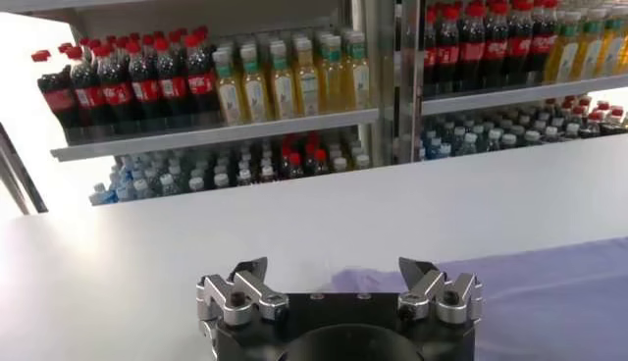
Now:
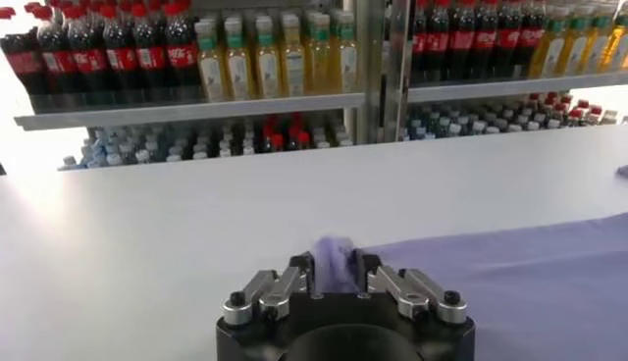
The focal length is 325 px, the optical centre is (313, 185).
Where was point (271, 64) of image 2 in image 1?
[286, 86]
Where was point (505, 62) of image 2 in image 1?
[518, 70]
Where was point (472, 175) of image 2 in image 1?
[490, 191]
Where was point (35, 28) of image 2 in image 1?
[68, 67]
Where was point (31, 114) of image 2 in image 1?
[65, 146]
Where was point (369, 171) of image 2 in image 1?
[388, 192]
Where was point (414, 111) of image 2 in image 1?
[428, 122]
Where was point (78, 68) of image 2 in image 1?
[107, 101]
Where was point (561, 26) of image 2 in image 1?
[574, 31]
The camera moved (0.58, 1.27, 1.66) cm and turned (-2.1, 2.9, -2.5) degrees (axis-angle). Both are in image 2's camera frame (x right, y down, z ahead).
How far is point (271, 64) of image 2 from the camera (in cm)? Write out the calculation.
Match in image 1: (286, 86)
Lens distortion: small
With the camera's turn undone = (286, 86) rotated by (2.1, -2.9, 2.5) degrees = (274, 71)
Parallax in y = 71 - 64 = 7 px, too small to triangulate
Depth by eye: about 83.5 cm
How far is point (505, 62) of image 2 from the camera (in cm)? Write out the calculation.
Match in image 1: (518, 70)
Lens distortion: small
With the camera's turn undone = (518, 70) rotated by (2.1, -2.9, 2.5) degrees = (503, 69)
Parallax in y = 69 - 62 = 7 px, too small to triangulate
Depth by eye: about 93.4 cm
